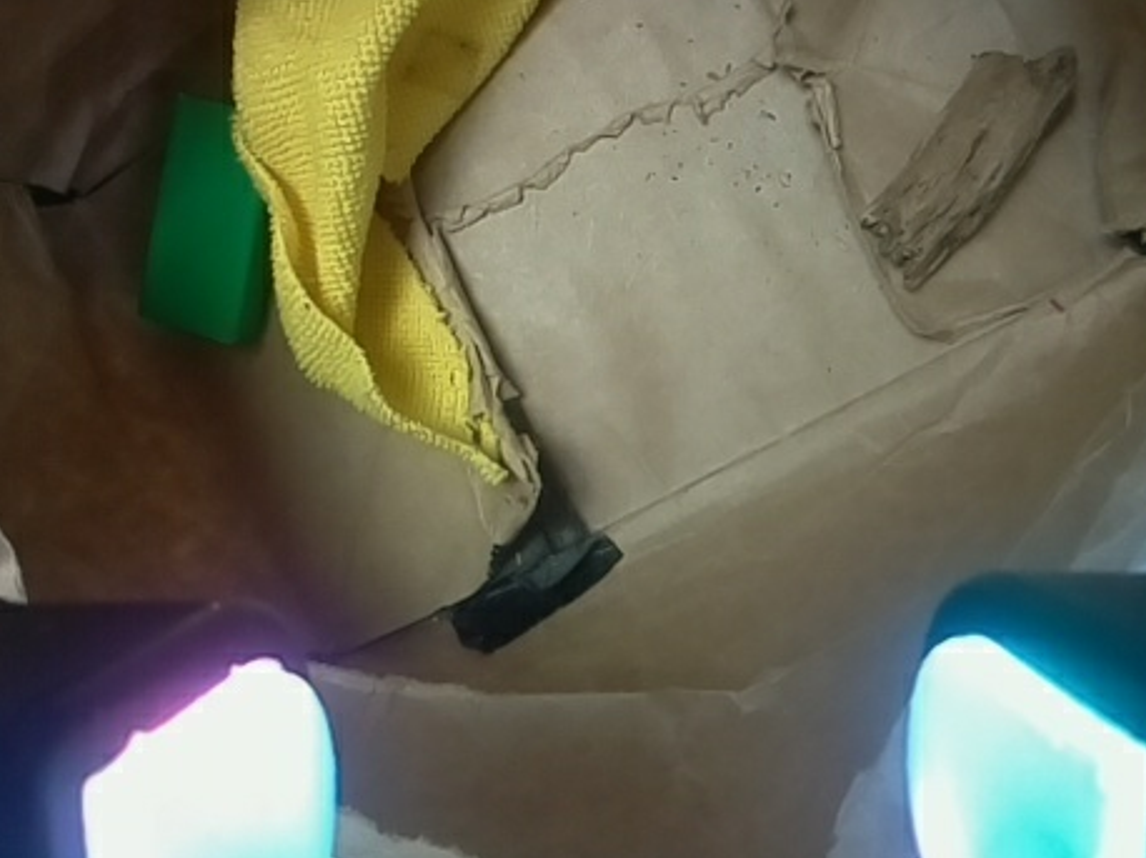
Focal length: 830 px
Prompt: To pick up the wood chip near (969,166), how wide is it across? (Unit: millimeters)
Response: Approx. 24 millimeters

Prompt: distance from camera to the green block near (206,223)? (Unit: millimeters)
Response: Approx. 213 millimeters

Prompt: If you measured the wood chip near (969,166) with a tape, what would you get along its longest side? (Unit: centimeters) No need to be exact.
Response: Approx. 7 centimeters

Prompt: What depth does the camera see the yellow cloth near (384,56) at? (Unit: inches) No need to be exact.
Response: Approx. 7 inches

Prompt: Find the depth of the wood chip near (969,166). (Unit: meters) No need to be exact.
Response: Approx. 0.20 meters

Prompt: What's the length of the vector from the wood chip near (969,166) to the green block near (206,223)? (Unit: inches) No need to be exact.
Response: Approx. 8 inches

